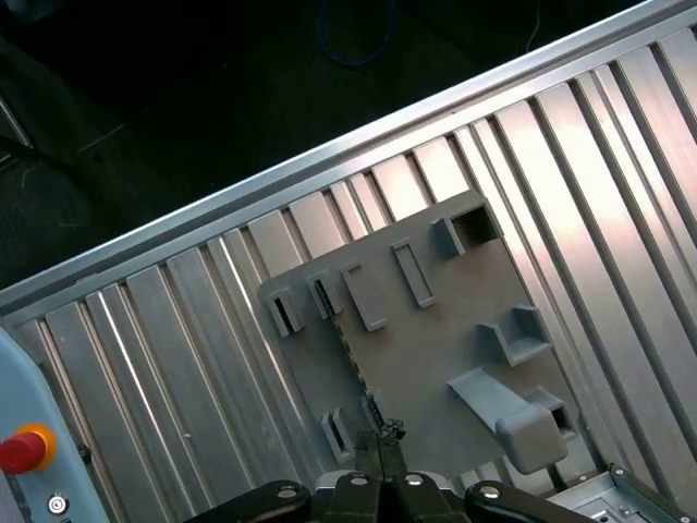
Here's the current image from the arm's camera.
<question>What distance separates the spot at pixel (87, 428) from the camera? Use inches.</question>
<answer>14.9 inches.</answer>
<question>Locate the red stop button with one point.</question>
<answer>(24, 449)</answer>
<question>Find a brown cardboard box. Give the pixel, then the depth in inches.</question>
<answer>The camera can't see the brown cardboard box from here.</answer>
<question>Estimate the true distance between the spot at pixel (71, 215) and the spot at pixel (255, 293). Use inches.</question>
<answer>42.5 inches.</answer>
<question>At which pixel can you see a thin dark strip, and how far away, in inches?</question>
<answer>(350, 354), 14.1 inches</answer>
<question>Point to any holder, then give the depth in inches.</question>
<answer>(436, 338), 14.4 inches</answer>
